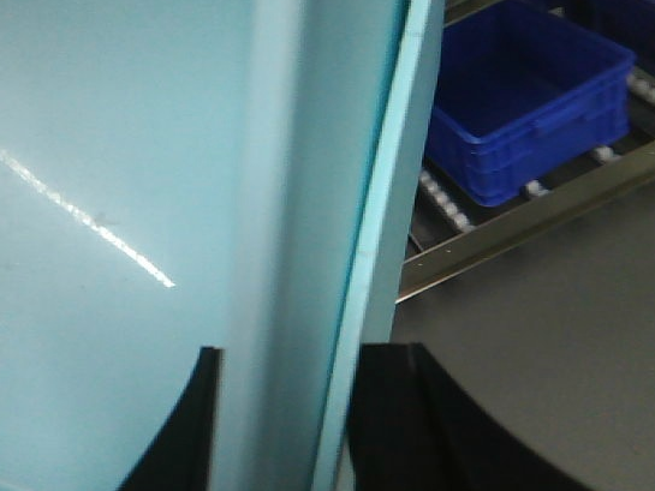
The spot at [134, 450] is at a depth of 20.1 centimetres.
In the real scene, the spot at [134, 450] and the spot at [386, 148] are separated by 15.1 centimetres, point to point.
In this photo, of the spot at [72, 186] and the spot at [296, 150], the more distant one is the spot at [72, 186].
